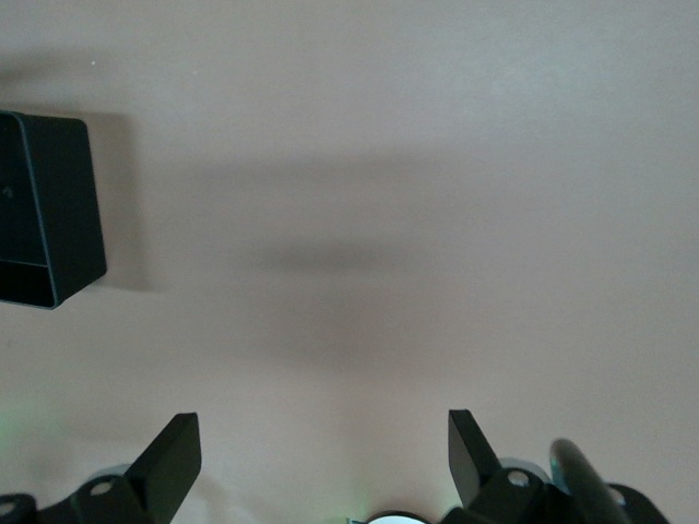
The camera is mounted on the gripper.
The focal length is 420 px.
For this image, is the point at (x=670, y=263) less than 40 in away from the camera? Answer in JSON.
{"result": true}
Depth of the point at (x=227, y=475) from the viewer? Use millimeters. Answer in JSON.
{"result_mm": 735}
